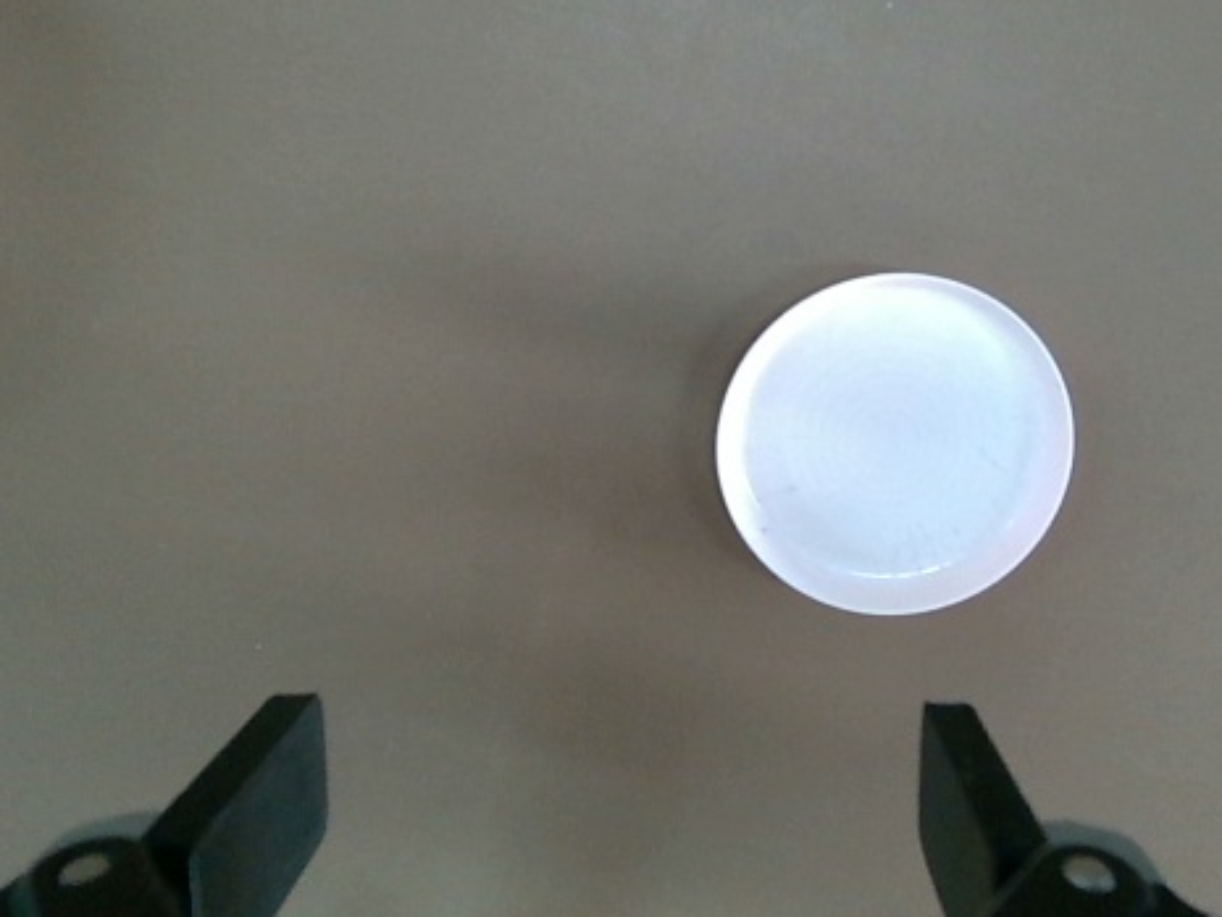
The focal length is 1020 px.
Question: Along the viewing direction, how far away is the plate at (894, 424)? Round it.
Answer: Roughly 54 centimeters.

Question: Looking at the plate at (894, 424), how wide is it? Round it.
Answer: 19 centimeters or so.

